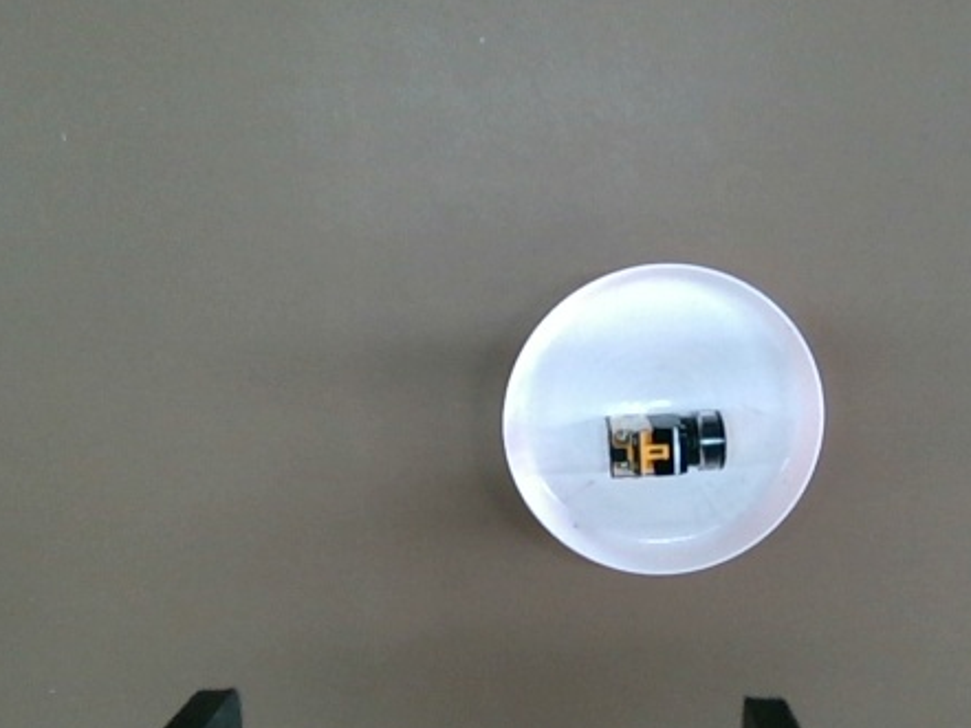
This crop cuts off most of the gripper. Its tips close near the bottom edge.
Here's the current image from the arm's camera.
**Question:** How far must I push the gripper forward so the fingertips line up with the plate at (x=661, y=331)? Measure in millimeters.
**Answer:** 333 mm

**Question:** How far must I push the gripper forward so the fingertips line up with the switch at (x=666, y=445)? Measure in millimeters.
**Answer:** 312 mm

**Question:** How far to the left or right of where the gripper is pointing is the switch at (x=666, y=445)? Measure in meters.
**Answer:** 0.075 m to the right

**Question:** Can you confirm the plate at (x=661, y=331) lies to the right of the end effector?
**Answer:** yes

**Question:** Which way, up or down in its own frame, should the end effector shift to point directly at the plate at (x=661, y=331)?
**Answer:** up

